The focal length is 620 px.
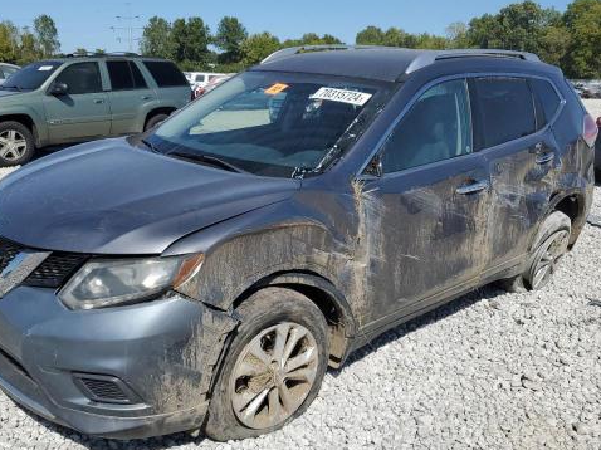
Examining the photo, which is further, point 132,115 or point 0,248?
point 132,115

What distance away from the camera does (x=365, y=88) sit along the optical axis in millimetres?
3543

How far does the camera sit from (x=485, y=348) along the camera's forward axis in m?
4.13

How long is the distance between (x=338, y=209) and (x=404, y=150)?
0.63 metres

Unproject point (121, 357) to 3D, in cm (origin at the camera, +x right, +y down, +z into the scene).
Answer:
(-69, 51, 235)

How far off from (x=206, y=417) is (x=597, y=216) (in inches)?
252

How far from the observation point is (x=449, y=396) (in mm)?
3516

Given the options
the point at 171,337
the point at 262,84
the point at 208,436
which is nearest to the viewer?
the point at 171,337

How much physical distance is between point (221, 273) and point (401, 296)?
1.26 metres

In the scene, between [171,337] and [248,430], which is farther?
[248,430]

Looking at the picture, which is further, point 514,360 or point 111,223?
point 514,360

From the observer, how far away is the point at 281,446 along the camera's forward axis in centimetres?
294

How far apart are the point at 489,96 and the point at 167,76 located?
26.7 ft

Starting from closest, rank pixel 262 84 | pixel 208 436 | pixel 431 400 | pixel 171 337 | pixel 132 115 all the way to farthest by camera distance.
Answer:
1. pixel 171 337
2. pixel 208 436
3. pixel 431 400
4. pixel 262 84
5. pixel 132 115

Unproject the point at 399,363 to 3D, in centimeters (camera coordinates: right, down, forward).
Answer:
(60, 85, 381)

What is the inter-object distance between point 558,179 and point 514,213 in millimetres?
702

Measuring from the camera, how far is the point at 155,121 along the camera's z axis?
425 inches

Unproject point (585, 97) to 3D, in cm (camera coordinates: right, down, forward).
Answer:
(2255, -1008, 5138)

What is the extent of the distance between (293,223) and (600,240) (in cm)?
506

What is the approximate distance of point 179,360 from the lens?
2449 millimetres

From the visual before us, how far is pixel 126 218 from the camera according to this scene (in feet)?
8.56

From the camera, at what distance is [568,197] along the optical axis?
504cm

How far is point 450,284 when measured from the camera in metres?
3.82
